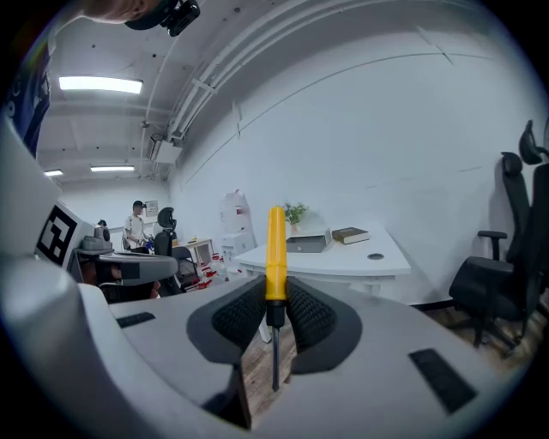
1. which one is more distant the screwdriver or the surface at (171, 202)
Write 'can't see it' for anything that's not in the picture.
The surface at (171, 202)
